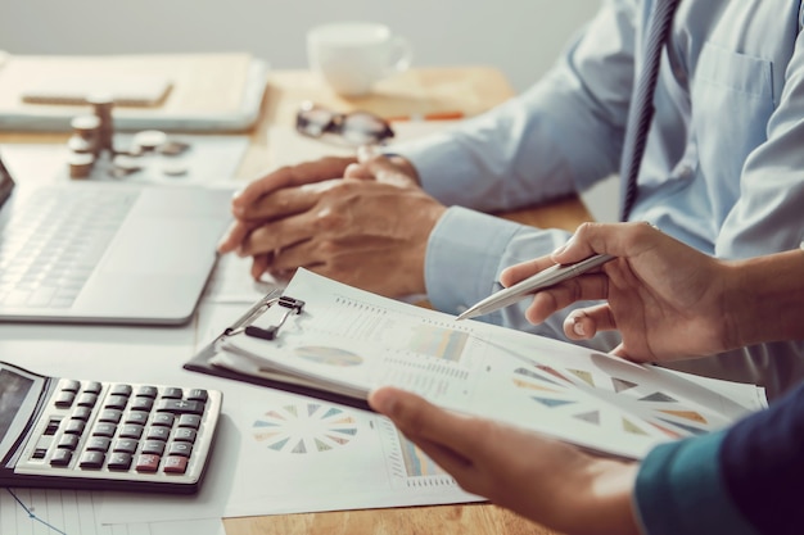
> From the image, estimate how long the white coffee cup really is. Give it in centimetres.
10.7 cm
> how wide the silver pen seen at [533, 285] is? Give it in centimetres.
1.0 cm
> gripper aperture needed for the shirt cuff seen at [465, 258]? Give it in centimetres.
7.6 cm
> Please determine how far apart the silver pen seen at [533, 285] and the white coffee cup seen at [356, 55] are. Give it in centimetres.
64.1 cm
> I'm about to grab the white coffee cup. How wide is it? Give it in centimetres.
7.5 cm
> The white coffee cup or the shirt cuff seen at [465, 258]: which one is farther away from the camera?
the white coffee cup
> Estimate how far from the lens the silver pen seen at [533, 285] is. Give it in centimetres.
88.8 cm
